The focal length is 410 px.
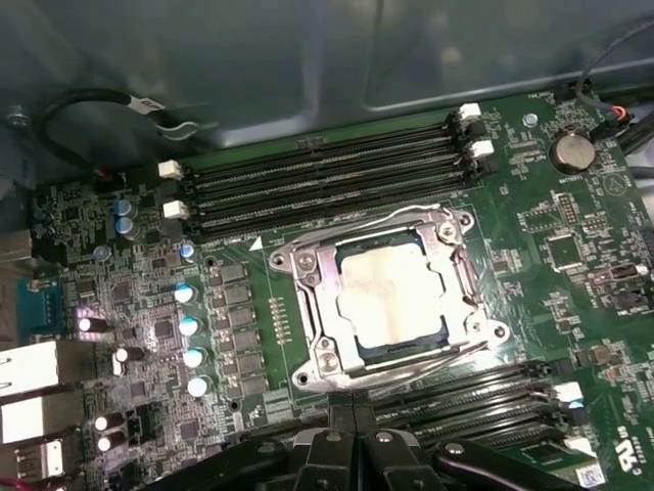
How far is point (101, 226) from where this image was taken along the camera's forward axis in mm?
196

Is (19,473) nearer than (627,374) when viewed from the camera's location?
Yes

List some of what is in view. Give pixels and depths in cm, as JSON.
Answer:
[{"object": "cpu cover", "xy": [314, 313], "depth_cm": 18.5}, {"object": "socket", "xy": [409, 214], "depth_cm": 19.9}]

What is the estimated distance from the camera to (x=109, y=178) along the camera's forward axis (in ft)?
0.628

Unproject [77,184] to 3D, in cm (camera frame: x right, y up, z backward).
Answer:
(-12.4, 3.2, -20.1)

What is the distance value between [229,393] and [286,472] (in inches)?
3.25

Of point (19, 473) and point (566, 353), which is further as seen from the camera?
point (566, 353)

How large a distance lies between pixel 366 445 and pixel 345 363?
72mm

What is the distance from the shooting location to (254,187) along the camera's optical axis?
0.654 ft

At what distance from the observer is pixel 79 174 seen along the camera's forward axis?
0.647ft

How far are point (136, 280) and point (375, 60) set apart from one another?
146 millimetres

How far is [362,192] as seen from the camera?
20.3cm

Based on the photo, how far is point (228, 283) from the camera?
18.9 cm

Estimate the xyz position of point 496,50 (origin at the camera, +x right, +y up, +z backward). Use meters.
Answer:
(0.077, 0.090, -0.182)

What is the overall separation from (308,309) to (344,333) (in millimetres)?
20

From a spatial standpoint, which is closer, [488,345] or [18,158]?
[18,158]

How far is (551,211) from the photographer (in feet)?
0.673

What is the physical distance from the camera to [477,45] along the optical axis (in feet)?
0.574
